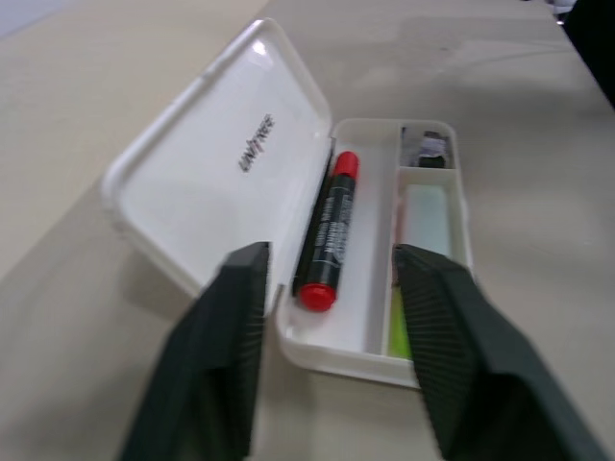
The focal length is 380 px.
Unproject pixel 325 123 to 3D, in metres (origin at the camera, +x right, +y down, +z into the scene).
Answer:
(0.012, -0.075, 0.261)

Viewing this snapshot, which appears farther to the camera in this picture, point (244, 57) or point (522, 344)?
point (244, 57)

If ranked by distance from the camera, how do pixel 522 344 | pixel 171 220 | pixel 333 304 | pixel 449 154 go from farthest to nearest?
pixel 449 154 → pixel 333 304 → pixel 171 220 → pixel 522 344

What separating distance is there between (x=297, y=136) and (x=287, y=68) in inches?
1.86

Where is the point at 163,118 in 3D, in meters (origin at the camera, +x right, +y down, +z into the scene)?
(-0.051, -0.041, 0.135)

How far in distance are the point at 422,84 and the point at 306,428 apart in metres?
0.30

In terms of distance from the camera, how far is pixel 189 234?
13.5 cm

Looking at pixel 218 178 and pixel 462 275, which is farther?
pixel 218 178

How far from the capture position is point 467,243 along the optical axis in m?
0.19

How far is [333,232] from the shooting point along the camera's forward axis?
0.625 feet

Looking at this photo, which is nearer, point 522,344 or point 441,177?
point 522,344

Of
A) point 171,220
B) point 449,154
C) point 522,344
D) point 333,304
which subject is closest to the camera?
point 522,344

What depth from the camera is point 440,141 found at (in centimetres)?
25.8

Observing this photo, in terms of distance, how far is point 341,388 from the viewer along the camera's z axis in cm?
15.1

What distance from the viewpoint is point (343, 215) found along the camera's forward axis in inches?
7.94

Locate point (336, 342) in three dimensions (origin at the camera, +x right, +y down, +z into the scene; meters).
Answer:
(0.013, 0.049, 0.169)

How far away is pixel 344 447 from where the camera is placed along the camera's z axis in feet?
0.42

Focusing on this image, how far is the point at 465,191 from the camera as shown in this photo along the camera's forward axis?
0.23 metres

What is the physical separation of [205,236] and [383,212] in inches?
4.62

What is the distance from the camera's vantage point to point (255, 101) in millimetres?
195

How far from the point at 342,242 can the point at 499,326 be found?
0.13 meters

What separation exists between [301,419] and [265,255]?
2.78 inches
